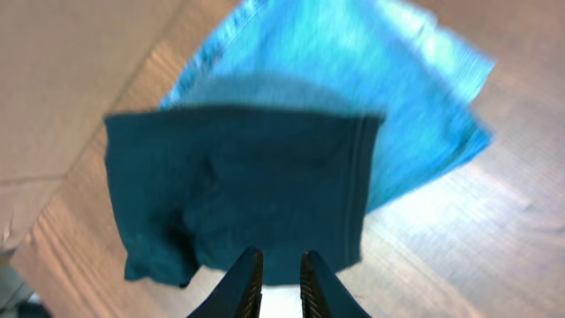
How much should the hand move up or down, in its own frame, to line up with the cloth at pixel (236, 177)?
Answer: Down: 4.6 centimeters
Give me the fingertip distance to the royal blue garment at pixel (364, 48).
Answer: 23.6 centimeters
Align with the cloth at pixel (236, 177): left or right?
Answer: Left
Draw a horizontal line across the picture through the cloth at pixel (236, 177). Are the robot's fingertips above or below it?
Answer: Below
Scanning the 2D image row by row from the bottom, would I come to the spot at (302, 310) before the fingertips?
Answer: Yes
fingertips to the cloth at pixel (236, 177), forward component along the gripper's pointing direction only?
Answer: 13.8 centimeters
